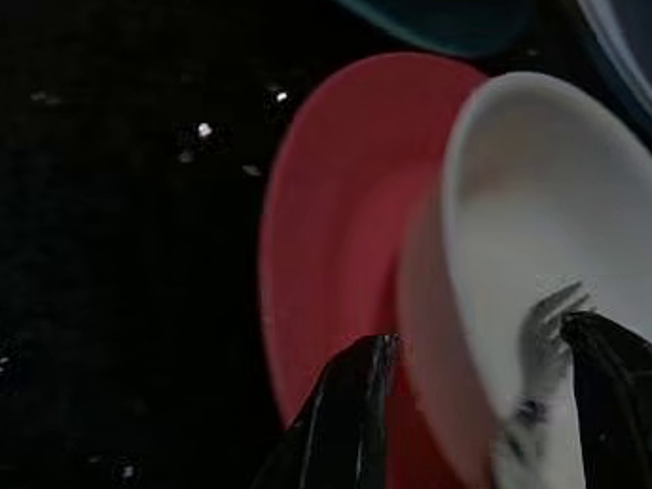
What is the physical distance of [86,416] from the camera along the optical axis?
0.174 m

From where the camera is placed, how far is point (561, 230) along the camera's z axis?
9.76 inches

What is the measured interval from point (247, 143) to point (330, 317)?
6.6cm

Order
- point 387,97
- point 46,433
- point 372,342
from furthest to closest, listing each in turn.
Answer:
1. point 387,97
2. point 46,433
3. point 372,342

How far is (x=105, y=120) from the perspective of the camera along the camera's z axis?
0.676 feet

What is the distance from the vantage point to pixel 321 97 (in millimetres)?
202

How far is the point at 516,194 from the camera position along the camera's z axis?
23.9 centimetres

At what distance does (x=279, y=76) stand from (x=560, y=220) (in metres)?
0.103

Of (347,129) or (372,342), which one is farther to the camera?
(347,129)

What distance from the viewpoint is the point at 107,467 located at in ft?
0.566

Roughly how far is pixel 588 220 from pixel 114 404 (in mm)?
158

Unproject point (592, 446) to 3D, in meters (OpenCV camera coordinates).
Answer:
(0.032, 0.024, 0.089)

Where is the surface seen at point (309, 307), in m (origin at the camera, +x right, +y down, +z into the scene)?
(-0.003, 0.015, 0.186)

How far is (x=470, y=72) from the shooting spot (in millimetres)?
248

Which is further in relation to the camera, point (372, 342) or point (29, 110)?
point (29, 110)

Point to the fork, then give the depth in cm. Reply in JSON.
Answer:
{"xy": [539, 385], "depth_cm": 21.6}

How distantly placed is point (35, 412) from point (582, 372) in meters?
0.119

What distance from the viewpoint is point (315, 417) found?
86mm
